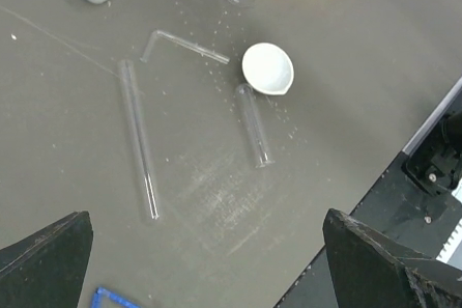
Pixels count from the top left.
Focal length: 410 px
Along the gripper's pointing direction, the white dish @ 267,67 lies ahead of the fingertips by 12.7 inches.
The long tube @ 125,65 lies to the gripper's left.
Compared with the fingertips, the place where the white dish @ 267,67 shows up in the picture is higher.
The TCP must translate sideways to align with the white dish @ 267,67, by 2.9 inches to the right.
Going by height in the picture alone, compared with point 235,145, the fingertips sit lower.
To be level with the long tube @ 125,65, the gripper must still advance 11.8 inches.
